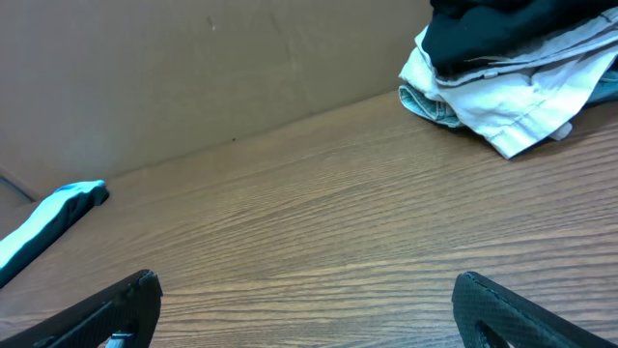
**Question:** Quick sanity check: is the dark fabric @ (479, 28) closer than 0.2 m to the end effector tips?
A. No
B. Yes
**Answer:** A

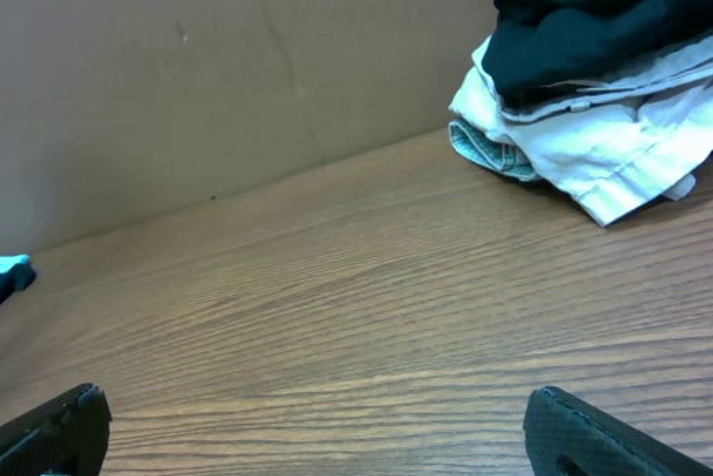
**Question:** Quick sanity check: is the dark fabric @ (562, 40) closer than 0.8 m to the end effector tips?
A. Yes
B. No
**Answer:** A

